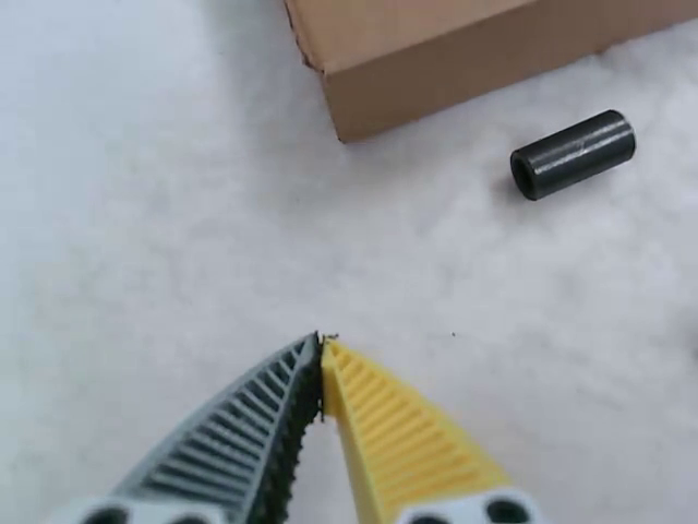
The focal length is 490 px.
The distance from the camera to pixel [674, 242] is 6.2 in.
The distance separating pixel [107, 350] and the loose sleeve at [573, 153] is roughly 6.7 in.
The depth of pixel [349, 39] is 6.0 in.
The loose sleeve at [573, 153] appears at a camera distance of 6.2 in.
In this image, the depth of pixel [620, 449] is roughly 5.6 in.
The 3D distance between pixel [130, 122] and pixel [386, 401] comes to 6.6 in.
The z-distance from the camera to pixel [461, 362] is 6.1 in.
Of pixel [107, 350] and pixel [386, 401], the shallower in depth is pixel [386, 401].
